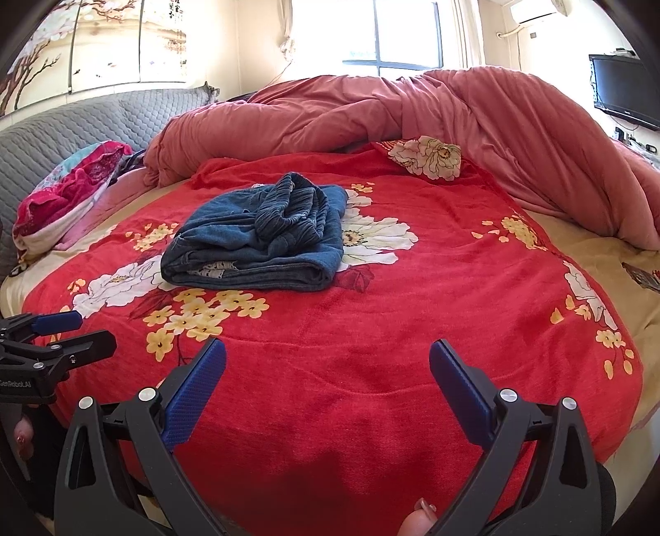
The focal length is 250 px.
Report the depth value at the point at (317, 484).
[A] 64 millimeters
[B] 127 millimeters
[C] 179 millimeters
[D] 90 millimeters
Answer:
[D] 90 millimeters
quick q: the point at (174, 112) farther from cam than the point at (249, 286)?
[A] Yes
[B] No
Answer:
[A] Yes
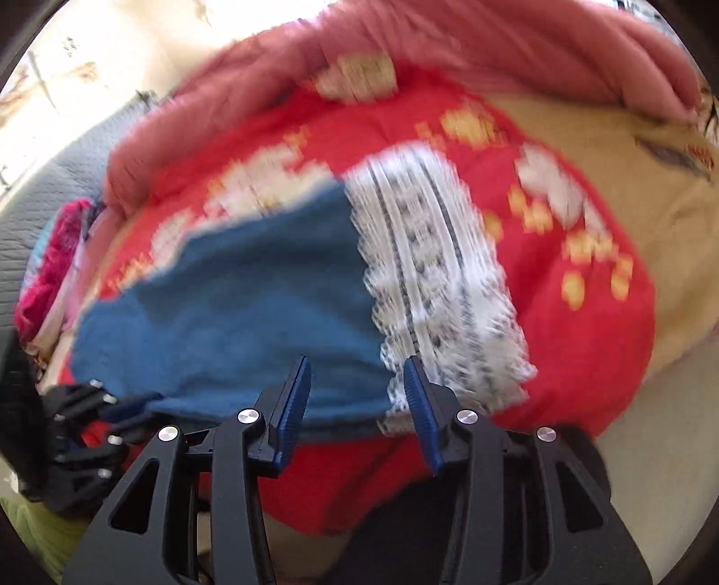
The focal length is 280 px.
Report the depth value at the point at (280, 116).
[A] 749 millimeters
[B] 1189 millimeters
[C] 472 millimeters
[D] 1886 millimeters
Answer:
[C] 472 millimeters
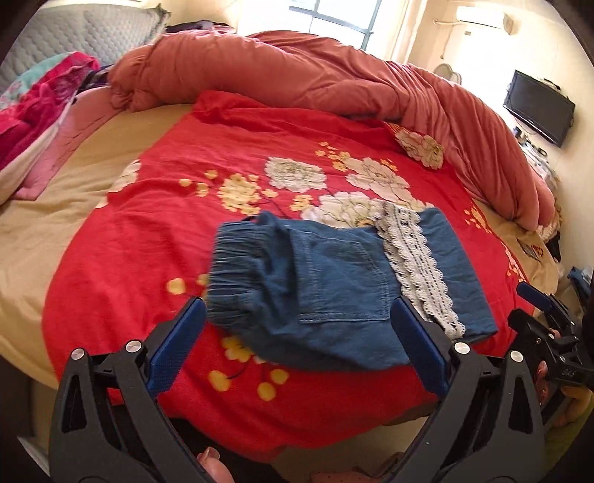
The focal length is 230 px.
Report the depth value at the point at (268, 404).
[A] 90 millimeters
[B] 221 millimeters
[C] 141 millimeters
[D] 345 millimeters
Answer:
[C] 141 millimeters
